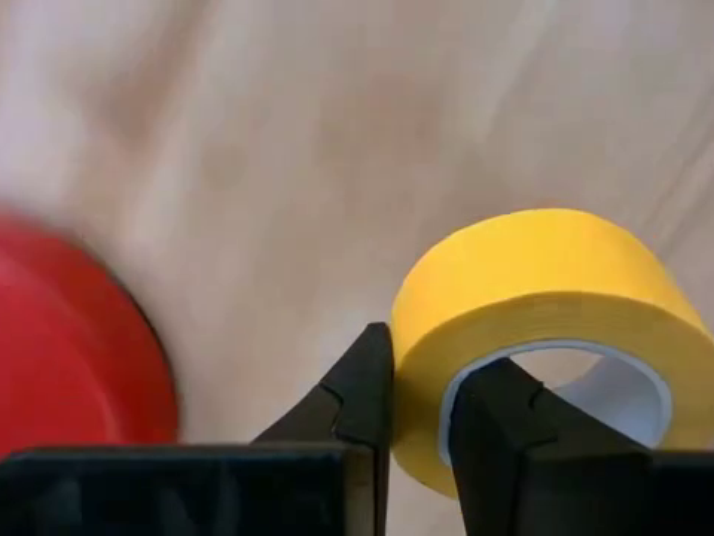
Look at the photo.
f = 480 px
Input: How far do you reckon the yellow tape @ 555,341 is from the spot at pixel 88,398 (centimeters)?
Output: Around 15.4 centimeters, point to point.
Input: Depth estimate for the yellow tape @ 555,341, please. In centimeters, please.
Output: Roughly 7.7 centimeters from the viewpoint.
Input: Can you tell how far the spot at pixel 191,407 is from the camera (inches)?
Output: Roughly 7.3 inches from the viewpoint.
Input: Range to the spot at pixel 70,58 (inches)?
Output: Looks like 6.5 inches.
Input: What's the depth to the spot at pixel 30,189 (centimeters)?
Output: That's 17.6 centimeters.
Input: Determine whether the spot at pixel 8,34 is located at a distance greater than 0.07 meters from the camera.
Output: Yes.
